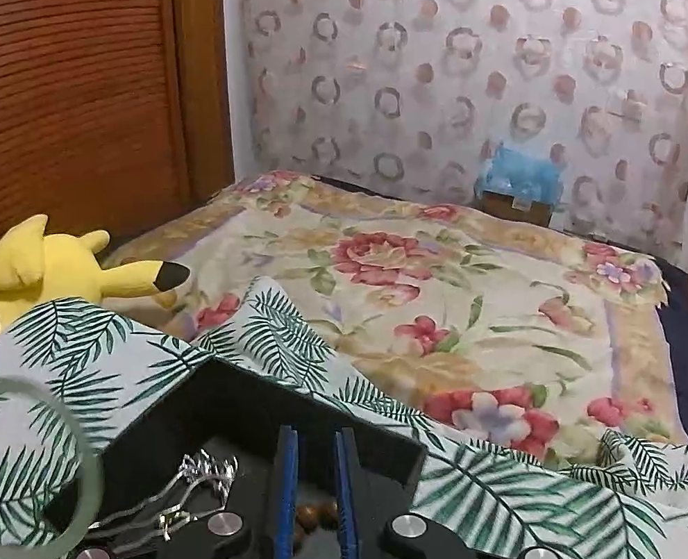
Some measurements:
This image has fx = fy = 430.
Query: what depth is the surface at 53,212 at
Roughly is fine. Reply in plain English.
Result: Along the camera's viewing axis, the surface at 53,212 is 87 cm out.
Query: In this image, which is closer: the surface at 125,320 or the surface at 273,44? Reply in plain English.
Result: Of the two, the surface at 125,320 and the surface at 273,44, the one nearest the camera is the surface at 125,320.
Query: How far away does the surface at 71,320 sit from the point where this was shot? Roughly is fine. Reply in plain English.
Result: The image puts the surface at 71,320 at a depth of 35 cm.
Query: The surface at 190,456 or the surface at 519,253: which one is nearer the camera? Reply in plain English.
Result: Depth-wise, of the surface at 190,456 and the surface at 519,253, the nearer is the surface at 190,456.
